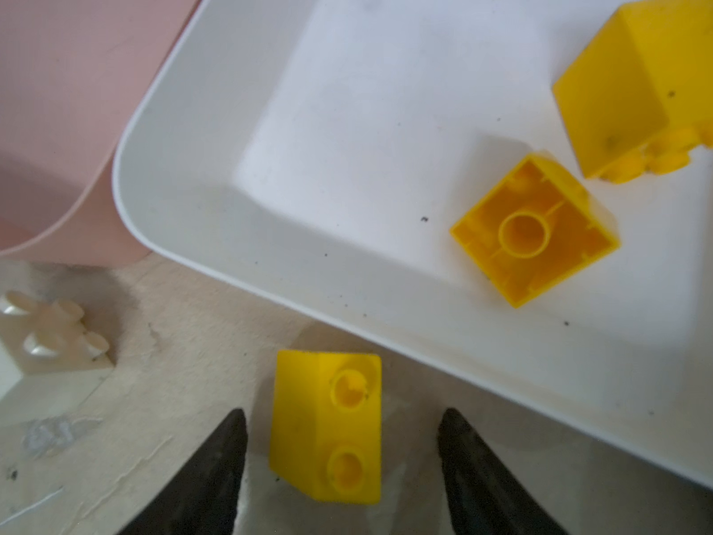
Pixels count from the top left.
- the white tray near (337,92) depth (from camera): 12.6 centimetres.
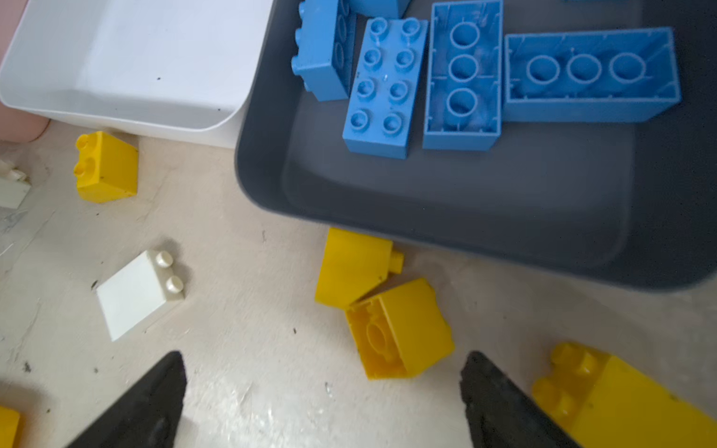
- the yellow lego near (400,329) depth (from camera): 13.5 centimetres.
